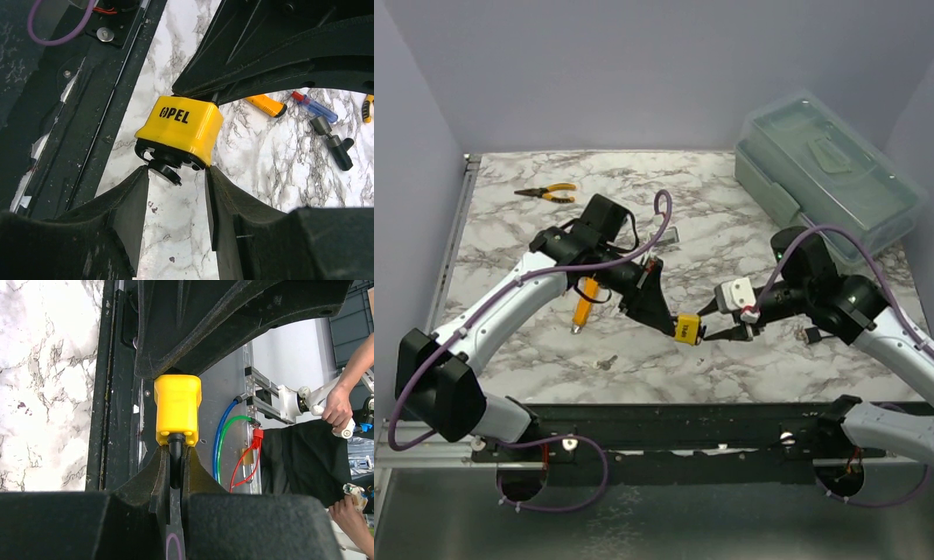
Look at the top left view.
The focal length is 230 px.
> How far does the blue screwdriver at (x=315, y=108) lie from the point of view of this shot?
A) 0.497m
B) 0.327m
A)
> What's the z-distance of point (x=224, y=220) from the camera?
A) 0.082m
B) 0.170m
A)
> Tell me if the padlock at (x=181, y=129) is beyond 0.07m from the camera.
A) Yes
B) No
A)
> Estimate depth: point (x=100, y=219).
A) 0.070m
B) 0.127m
A)
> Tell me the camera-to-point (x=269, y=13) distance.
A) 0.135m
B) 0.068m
A)
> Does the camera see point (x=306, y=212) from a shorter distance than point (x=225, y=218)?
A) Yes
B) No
A)
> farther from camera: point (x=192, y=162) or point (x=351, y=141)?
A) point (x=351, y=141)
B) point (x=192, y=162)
A)
